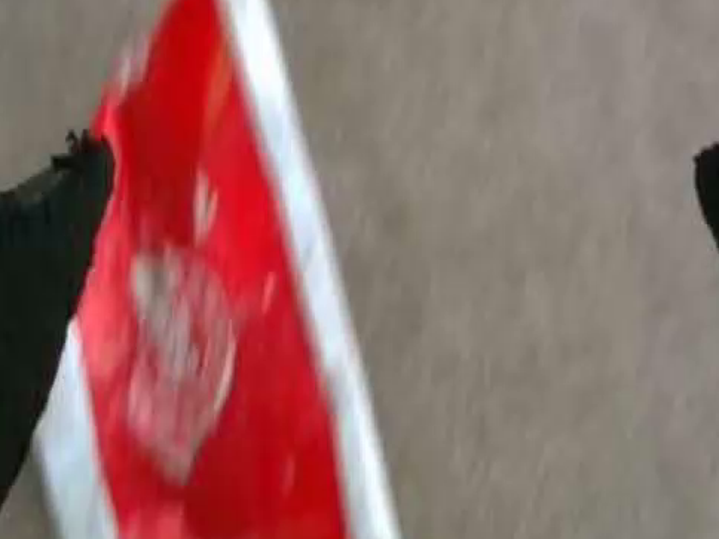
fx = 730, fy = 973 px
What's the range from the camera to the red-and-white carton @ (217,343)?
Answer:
20.2 cm
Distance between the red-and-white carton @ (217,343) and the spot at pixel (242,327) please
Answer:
0.8 cm
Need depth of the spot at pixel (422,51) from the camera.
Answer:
35.8 cm
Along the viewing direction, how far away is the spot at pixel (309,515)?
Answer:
19.3 cm
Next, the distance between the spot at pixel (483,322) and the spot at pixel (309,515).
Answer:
15.8 cm
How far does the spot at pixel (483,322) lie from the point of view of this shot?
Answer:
33.2 cm
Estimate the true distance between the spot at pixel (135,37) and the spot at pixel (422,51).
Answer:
14.8 cm
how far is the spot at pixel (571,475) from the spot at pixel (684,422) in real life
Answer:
9.2 cm
